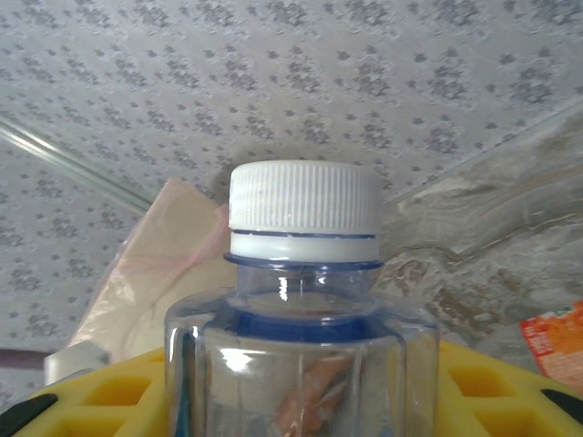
- The white cap @ (292, 199): how wide (meters)?
= 0.020
- Next: overall length of the white cap @ (292, 199). (in meters)
= 0.033
